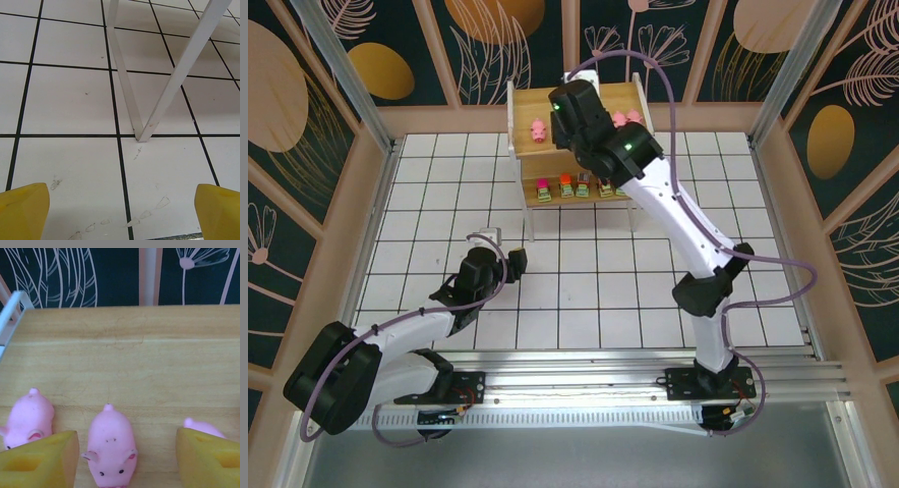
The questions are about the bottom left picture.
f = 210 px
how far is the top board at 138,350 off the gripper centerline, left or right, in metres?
Right: 0.013 metres.
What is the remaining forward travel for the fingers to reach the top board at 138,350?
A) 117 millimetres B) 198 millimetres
A
